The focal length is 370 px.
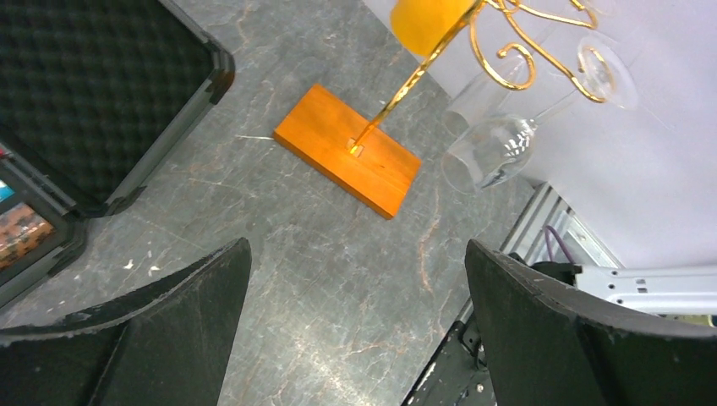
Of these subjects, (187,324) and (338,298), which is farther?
(338,298)

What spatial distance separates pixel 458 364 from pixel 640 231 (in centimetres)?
46.6

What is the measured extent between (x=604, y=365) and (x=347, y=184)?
1.560 feet

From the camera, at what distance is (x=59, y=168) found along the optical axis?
357 mm

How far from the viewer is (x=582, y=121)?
642 millimetres

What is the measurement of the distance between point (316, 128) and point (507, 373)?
473 millimetres

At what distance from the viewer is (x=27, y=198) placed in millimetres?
332

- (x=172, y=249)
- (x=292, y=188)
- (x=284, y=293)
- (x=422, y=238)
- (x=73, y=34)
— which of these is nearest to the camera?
(x=73, y=34)

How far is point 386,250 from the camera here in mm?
539

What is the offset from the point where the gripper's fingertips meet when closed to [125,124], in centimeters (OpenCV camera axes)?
(-23.1, -9.6, 20.4)

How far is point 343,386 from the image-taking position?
1.463ft

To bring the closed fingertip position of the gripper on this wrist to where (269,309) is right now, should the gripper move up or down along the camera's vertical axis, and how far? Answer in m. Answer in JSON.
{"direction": "down", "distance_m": 0.110}

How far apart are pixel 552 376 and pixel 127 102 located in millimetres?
406

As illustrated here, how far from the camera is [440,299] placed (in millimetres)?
547

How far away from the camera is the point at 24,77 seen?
13.76 inches

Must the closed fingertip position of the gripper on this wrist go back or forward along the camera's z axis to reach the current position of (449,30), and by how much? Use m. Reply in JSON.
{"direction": "forward", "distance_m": 0.217}

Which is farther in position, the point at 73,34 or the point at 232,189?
the point at 232,189

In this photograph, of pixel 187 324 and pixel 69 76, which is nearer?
pixel 187 324

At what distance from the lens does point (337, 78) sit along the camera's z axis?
0.62m

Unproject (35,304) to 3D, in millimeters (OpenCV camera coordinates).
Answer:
(-320, 98, 352)

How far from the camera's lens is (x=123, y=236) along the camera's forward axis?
404 millimetres

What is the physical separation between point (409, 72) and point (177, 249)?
0.51 meters

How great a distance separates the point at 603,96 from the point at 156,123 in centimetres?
38.8

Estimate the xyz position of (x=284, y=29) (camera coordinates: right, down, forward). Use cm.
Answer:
(-13.3, -29.2, 60.6)

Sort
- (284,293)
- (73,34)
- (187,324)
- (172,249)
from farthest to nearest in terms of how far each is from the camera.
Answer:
1. (284,293)
2. (172,249)
3. (73,34)
4. (187,324)

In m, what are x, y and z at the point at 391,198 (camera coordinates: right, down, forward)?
(0.040, -0.009, 0.550)

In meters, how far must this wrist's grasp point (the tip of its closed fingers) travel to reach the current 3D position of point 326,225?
0.37
